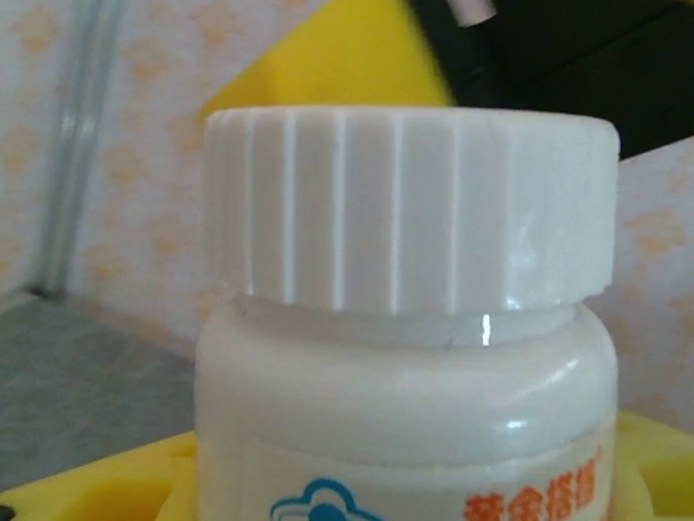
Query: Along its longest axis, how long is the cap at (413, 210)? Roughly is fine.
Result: ~4 cm
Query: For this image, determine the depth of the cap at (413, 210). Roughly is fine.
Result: ~5 cm
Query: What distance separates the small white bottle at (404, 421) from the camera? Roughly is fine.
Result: ~5 cm
